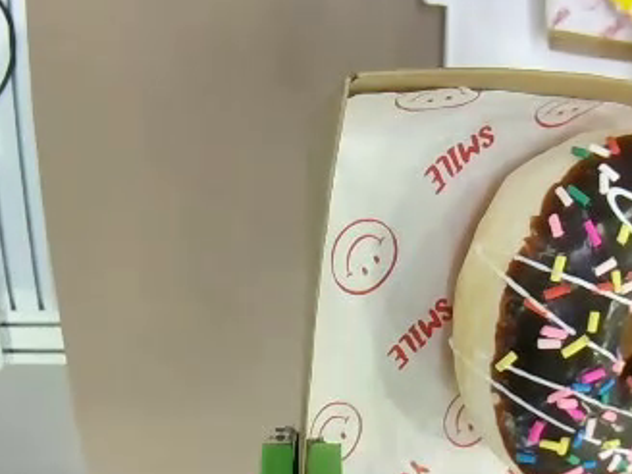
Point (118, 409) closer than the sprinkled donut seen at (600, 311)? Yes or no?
No
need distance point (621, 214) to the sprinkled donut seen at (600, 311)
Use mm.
21 millimeters
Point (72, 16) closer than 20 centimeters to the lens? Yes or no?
No
